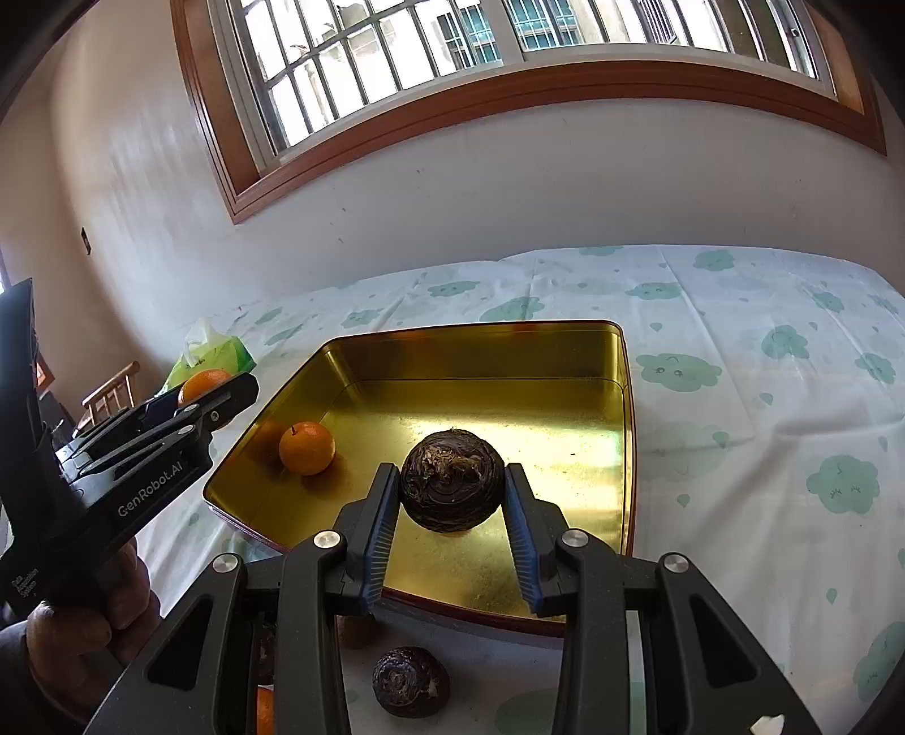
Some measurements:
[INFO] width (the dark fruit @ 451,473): 34 millimetres
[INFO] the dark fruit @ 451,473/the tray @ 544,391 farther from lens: the tray
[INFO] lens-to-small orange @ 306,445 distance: 220 millimetres
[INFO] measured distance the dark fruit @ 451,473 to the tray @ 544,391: 146 millimetres
